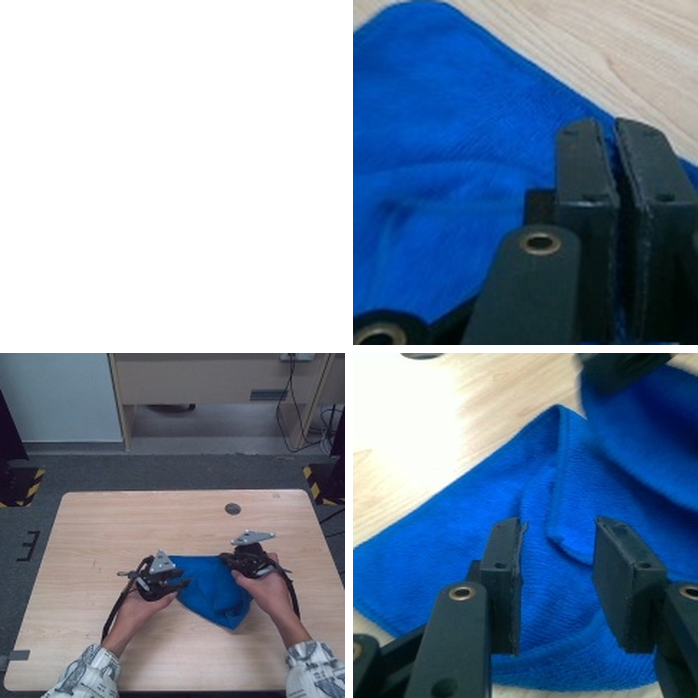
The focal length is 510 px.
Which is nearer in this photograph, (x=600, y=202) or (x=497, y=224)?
(x=600, y=202)

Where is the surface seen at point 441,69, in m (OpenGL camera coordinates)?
(-0.036, 0.044, -0.219)

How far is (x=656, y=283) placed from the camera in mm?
77

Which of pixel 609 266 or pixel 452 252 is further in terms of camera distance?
pixel 452 252

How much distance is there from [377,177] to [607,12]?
12.8 centimetres

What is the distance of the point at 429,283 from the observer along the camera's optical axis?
168mm

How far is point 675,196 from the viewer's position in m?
0.077

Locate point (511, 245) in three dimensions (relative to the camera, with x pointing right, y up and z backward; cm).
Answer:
(-0.2, -1.0, -7.1)

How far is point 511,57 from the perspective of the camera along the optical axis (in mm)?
219

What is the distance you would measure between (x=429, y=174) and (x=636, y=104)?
8.8 centimetres

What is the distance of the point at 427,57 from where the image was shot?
0.222m

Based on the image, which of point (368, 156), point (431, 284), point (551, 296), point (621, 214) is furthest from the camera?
point (368, 156)

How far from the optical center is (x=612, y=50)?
0.223m

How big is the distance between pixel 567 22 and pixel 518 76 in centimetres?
4.3

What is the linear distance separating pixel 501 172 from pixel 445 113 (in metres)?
0.037

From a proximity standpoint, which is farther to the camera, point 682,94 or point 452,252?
point 682,94

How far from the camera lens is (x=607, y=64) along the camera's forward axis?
0.219 metres

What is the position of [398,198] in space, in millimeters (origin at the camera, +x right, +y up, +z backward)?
(-45, -9, -188)

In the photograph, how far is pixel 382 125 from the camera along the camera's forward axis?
205mm

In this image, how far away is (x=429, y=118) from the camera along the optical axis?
0.205m

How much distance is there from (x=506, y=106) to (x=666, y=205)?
139 mm

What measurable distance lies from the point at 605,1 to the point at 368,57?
0.112 m

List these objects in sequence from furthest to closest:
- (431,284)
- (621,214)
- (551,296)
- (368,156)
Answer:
(368,156), (431,284), (621,214), (551,296)
